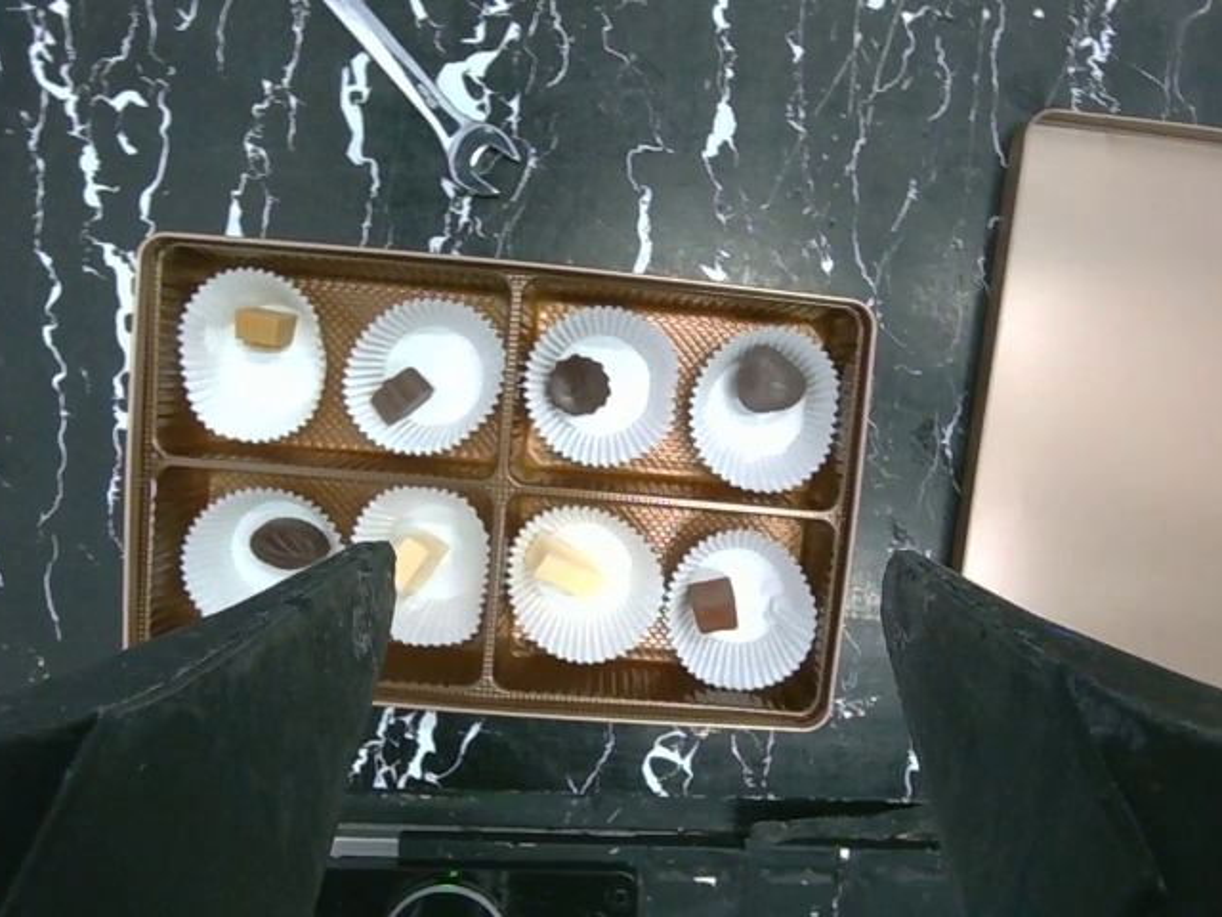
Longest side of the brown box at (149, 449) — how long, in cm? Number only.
32.2
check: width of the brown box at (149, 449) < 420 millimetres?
yes
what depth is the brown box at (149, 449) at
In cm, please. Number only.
36.0
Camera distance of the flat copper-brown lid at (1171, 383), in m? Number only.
0.429
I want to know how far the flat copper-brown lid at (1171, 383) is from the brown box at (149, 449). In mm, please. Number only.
500
